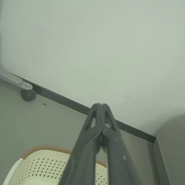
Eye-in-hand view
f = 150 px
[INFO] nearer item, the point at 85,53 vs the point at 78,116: the point at 85,53
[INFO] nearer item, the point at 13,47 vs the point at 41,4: the point at 41,4
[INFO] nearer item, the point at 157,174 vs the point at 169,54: the point at 169,54
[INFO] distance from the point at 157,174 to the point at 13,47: 896 mm
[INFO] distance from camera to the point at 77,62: 676 mm
